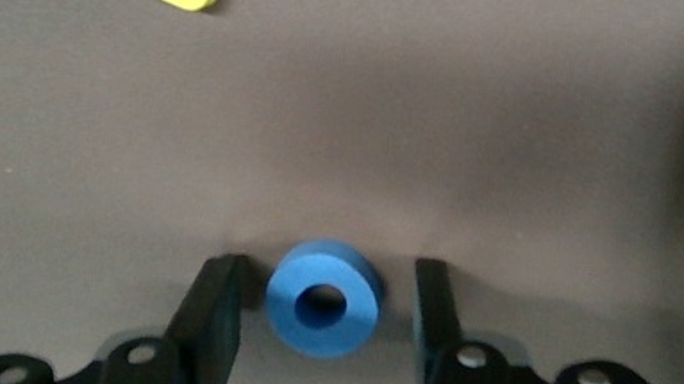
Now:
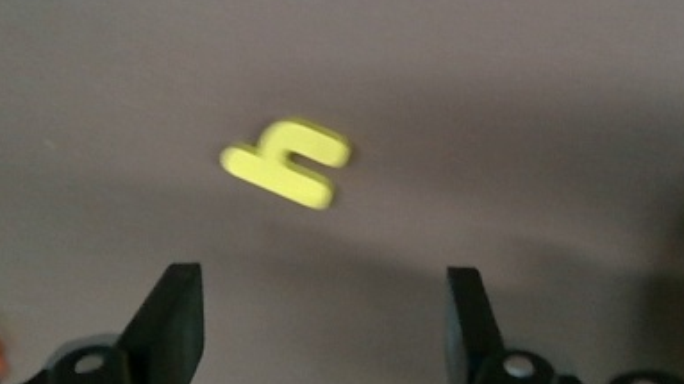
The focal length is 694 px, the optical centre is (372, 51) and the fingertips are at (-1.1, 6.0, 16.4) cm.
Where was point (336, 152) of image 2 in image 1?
out of view
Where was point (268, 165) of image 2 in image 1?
out of view
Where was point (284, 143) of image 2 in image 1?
out of view
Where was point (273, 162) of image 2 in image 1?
out of view
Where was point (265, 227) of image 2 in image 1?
[119, 37]
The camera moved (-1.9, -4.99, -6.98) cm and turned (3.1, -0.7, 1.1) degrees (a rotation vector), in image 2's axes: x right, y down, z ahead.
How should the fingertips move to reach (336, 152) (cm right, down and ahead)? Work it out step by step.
Match in image 1: out of view, so can't triangulate
Depth ~ 21.1 cm
Right of the camera = (x - centre x) * depth / focal length = (336 - 372) * 21.1 / 694 = -1.1 cm
Down from the camera = (y - centre y) * depth / focal length = (152 - 51) * 21.1 / 694 = 3.1 cm
From the fingertips = (right, down, depth) - fingertips = (-1.1, 3.1, 21.1) - (-1.1, 6.0, 16.4) = (0.0, -2.9, 4.7) cm
Would closing now pinch that exact spot? no
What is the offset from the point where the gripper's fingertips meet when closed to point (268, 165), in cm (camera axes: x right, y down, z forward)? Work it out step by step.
Match in image 1: out of view, so can't triangulate
Depth ~ 21.3 cm
Right of the camera = (x - centre x) * depth / focal length = (268 - 372) * 21.3 / 694 = -3.2 cm
Down from the camera = (y - centre y) * depth / focal length = (165 - 51) * 21.3 / 694 = 3.5 cm
From the fingertips = (right, down, depth) - fingertips = (-3.2, 3.5, 21.3) - (-1.1, 6.0, 16.4) = (-2.1, -2.5, 4.9) cm
Would closing now pinch that exact spot? no
